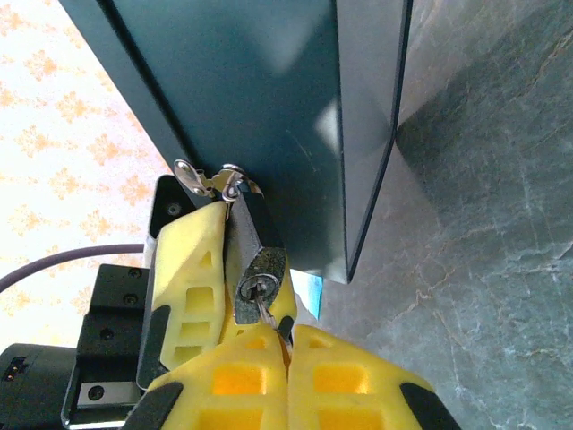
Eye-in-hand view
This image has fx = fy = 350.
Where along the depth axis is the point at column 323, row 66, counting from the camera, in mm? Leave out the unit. 81
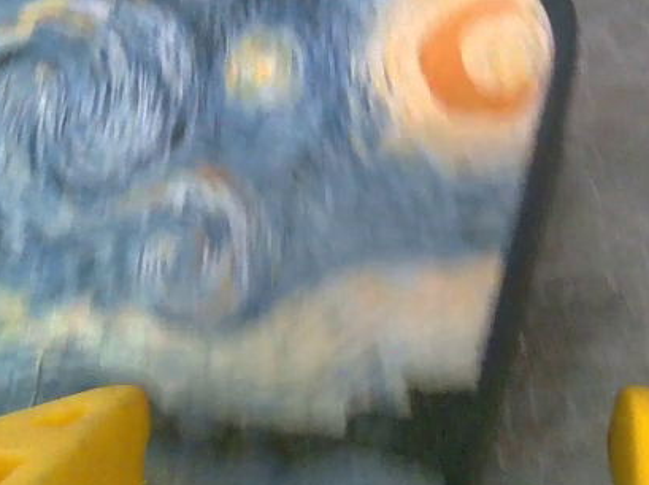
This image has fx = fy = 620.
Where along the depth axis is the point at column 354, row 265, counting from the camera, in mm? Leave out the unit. 95
